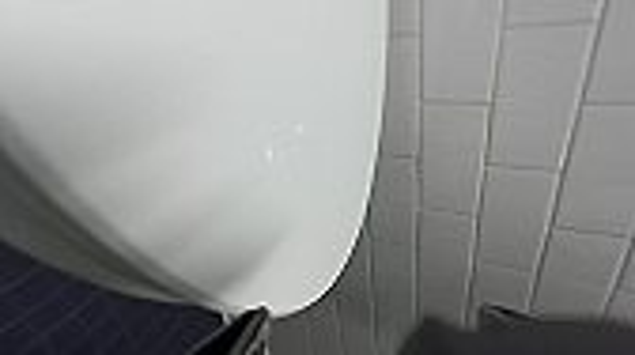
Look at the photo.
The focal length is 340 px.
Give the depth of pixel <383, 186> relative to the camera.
about 504 mm
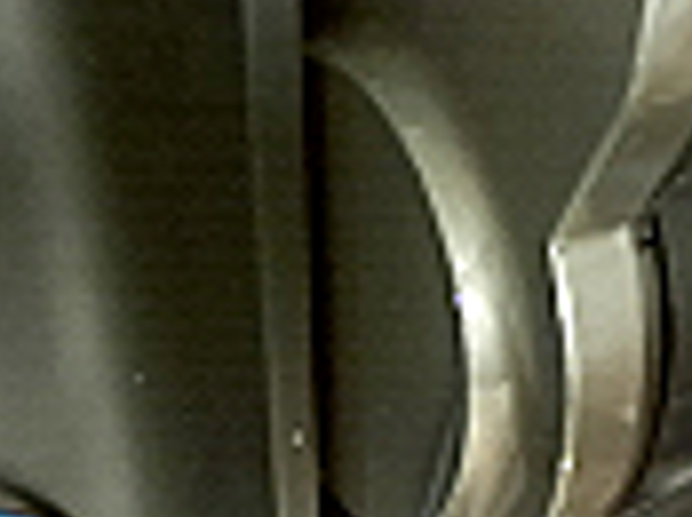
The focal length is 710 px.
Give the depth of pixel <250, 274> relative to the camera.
about 144 mm
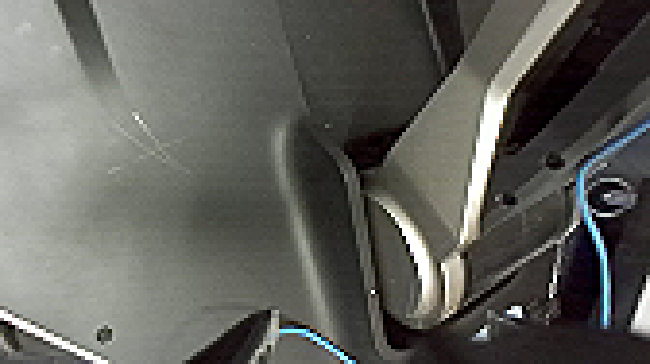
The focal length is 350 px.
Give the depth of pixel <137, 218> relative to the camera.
about 228 mm
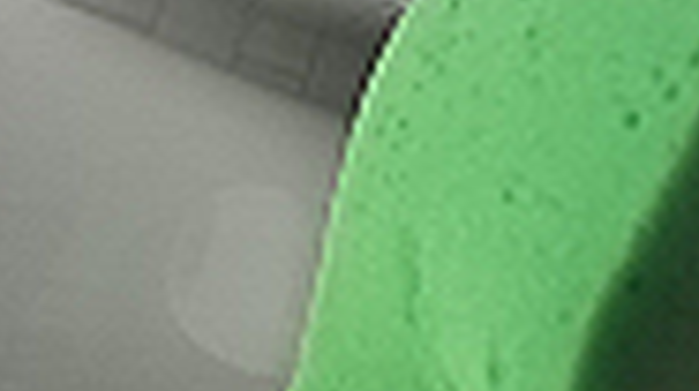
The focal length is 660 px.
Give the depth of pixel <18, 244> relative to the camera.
about 479 mm
